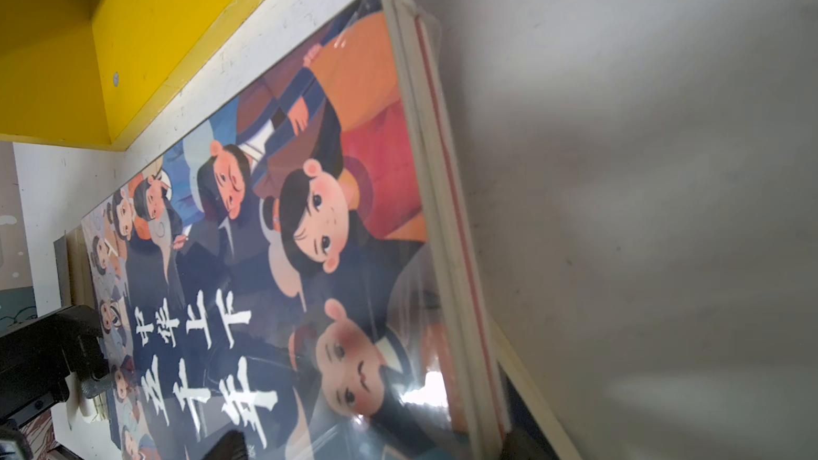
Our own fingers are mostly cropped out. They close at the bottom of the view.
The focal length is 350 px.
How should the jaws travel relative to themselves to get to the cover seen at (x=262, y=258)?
3.6 centimeters left, 3.1 centimeters up and 4.2 centimeters forward.
